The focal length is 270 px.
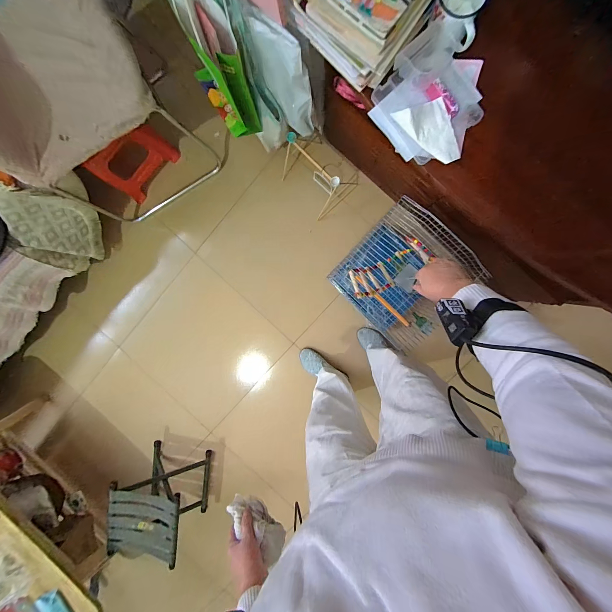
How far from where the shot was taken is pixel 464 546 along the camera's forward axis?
16.7 centimetres

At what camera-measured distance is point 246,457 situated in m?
1.325

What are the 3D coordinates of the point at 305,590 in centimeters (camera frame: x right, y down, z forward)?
(0.0, 22.0, 20.9)

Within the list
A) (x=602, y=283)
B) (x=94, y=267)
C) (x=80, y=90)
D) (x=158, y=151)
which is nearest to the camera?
(x=602, y=283)

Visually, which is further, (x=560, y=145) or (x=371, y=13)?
(x=560, y=145)

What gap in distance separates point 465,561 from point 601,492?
0.281 feet

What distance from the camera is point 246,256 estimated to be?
1238mm

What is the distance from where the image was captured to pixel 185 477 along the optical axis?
1.302m

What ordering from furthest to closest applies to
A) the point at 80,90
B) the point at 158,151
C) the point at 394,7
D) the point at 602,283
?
the point at 158,151 → the point at 80,90 → the point at 602,283 → the point at 394,7

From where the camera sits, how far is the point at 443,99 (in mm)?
534

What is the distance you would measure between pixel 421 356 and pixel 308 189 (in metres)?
0.779

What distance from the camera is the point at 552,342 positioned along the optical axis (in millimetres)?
275

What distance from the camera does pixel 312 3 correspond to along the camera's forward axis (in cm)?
48.3

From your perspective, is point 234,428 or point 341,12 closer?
point 341,12

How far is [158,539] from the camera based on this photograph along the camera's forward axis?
1064 millimetres

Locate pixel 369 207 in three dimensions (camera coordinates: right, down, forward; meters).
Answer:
(0.268, -0.417, 1.141)

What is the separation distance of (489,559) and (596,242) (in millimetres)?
710

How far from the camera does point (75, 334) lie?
1.336 m

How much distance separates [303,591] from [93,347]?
1601 millimetres

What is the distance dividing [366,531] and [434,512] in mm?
58

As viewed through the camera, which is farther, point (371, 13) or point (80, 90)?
point (80, 90)

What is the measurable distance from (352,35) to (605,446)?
666 millimetres

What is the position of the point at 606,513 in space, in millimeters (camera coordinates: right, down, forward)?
(158, 109, 142)
